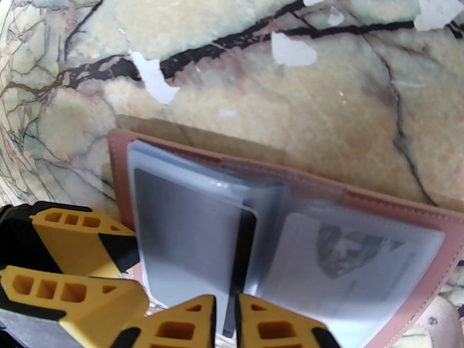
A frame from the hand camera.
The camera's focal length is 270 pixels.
<question>If the pale printed card located at (348, 260) started tipping sideways toward the dark credit card located at (241, 248), which side of the pale printed card located at (348, 260), right or left as the camera sees it, would need a brace?
Options: right | left</question>
<answer>left</answer>
<question>If this photo were flipped horizontally, left to right, would the dark credit card located at (241, 248) be on the left or right side of the pale printed card located at (348, 260)?
Options: left | right</question>
<answer>right</answer>
